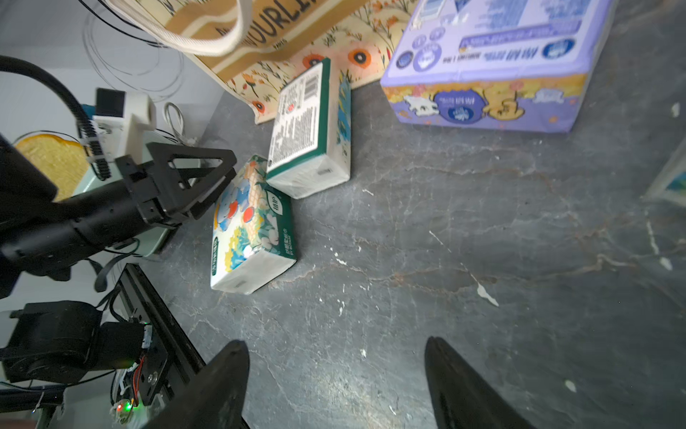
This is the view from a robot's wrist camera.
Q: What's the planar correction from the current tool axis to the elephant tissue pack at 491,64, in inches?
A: right 3.9 / up 3.9
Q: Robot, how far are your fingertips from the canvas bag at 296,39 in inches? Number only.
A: 12.1
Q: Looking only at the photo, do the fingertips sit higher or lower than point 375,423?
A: higher
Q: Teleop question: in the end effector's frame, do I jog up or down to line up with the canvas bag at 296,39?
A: up
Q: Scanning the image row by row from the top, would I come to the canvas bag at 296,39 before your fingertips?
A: yes
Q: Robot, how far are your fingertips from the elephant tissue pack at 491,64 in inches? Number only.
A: 7.2
